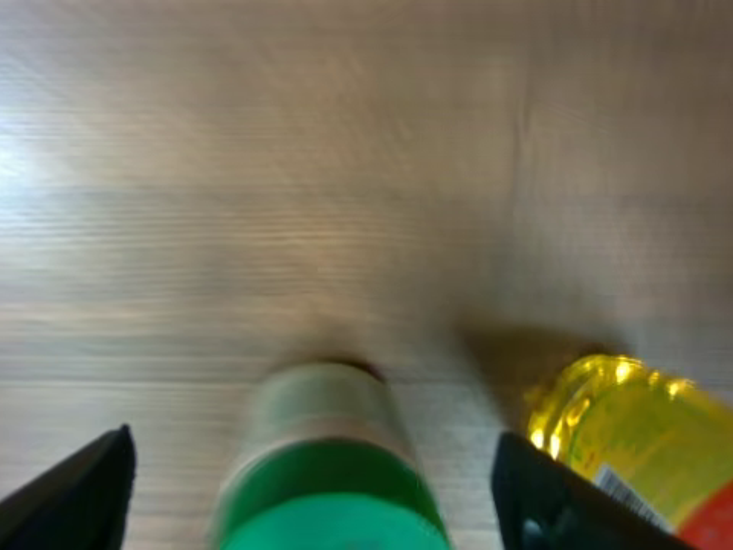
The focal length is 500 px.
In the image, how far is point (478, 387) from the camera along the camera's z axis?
20.7 centimetres

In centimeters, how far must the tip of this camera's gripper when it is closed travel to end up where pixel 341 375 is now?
9.4

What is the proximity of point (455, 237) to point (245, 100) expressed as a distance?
0.092m

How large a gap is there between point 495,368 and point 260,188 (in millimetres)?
117

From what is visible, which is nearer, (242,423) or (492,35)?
(492,35)

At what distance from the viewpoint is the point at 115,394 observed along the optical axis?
0.189m

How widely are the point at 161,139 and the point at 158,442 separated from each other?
0.121m

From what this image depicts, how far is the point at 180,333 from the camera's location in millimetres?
186

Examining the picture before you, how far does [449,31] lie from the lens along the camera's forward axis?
175 millimetres

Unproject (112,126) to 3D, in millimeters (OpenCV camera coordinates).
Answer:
(-90, -53, 166)

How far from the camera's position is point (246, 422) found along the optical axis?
0.198 m

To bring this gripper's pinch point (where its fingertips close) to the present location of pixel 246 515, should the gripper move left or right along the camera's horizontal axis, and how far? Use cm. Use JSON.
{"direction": "left", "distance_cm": 1.8}

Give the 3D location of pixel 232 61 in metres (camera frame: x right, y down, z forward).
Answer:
(-0.047, -0.074, 0.167)

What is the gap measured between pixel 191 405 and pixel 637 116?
201mm

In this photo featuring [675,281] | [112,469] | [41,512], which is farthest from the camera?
[675,281]

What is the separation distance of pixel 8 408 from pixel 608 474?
8.73 inches

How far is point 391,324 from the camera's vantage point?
19.6 cm

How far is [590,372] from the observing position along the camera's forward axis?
20.1 centimetres

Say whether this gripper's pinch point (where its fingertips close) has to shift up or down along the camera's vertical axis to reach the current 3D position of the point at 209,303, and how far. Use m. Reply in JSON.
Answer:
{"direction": "up", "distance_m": 0.024}

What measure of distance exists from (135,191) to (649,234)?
0.195 metres

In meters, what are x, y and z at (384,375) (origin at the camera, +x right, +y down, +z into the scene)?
(0.006, 0.040, 0.201)

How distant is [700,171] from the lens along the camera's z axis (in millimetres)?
198

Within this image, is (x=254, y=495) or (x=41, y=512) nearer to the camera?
(x=41, y=512)

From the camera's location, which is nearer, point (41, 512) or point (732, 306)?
point (41, 512)

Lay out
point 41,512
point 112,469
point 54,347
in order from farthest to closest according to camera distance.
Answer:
1. point 54,347
2. point 112,469
3. point 41,512

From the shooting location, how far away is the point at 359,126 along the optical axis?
0.584 feet

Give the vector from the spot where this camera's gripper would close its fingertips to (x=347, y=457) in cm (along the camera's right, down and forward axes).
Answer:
(0.5, 1.3, 3.4)
